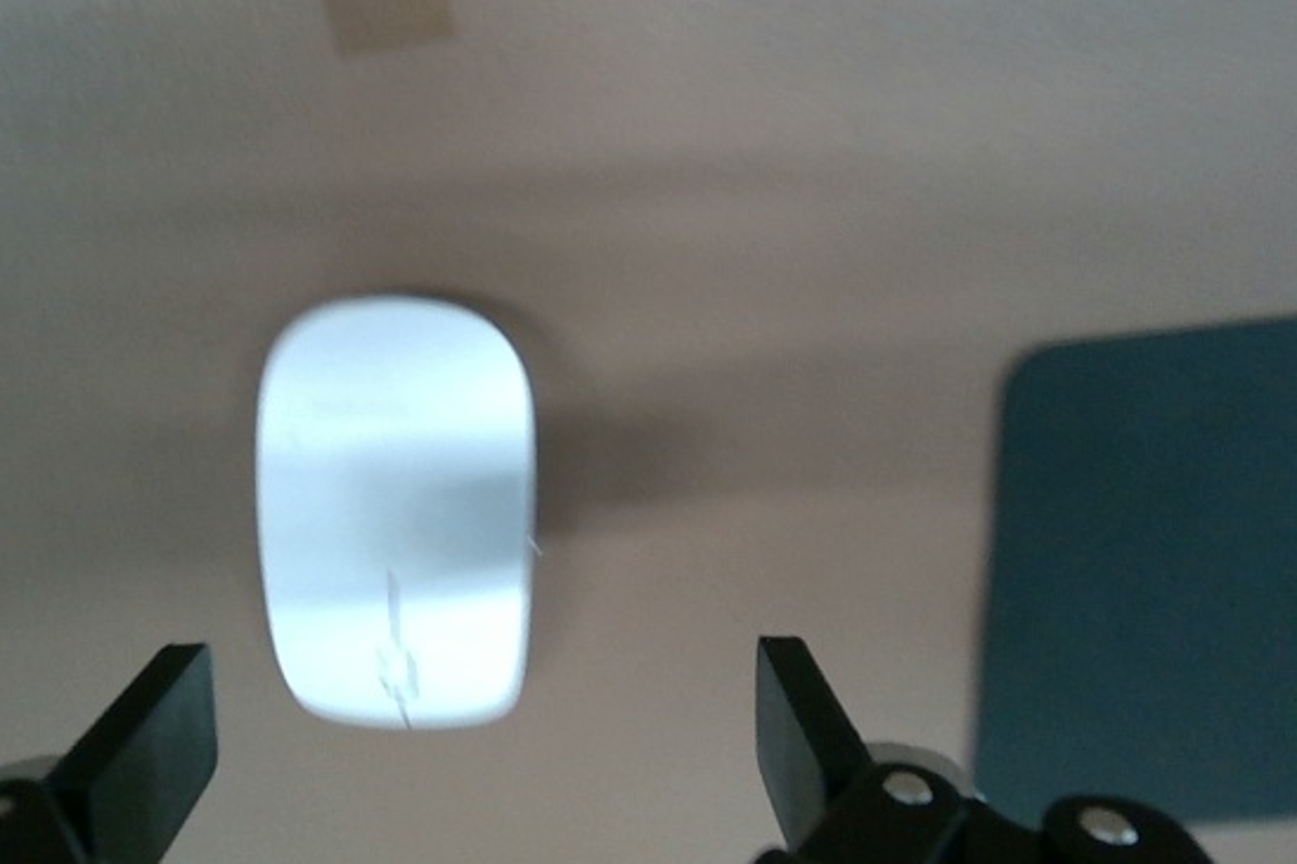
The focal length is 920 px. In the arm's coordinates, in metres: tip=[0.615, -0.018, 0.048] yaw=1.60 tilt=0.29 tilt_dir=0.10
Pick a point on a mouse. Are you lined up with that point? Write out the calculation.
Mouse: at (398, 540)
Spot straight below the gripper: (495, 520)
Gap right in the image ≈ -0.022 m
Gap up in the image ≈ -0.003 m
Image right, in the arm's axes = (cos(yaw), sin(yaw)) = (cos(1.60), sin(1.60)) = (-0.029, 1.000)
Image up, in the arm's axes = (-sin(yaw), cos(yaw)) = (-1.000, -0.029)
Move = gap right × image right + gap up × image up = -0.022 × (-0.029, 1.000) + (-0.003) × (-1.000, -0.029) = (0.004, -0.022) m
New position = tip + move = (0.615, -0.018) + (0.004, -0.022) = (0.619, -0.040) m
Distance to move = √(0.004² + (-0.022)²) = 0.022 m
Lined up (within 0.02 m)? 0.022 ≥ 0.02, so no
